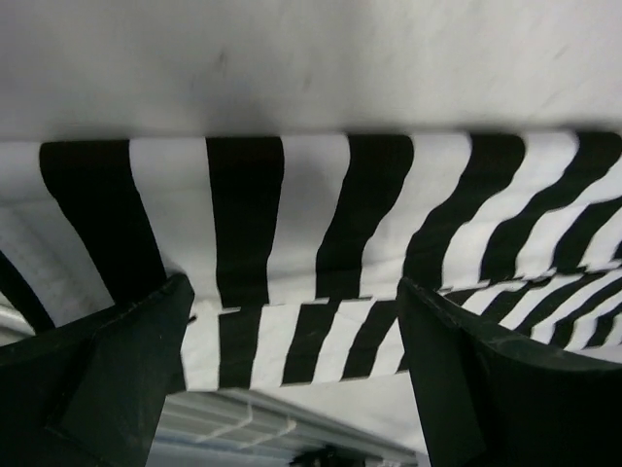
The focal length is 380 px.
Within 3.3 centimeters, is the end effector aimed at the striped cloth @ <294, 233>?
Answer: yep
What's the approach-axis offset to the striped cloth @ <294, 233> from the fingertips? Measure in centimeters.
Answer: roughly 0.7 centimeters
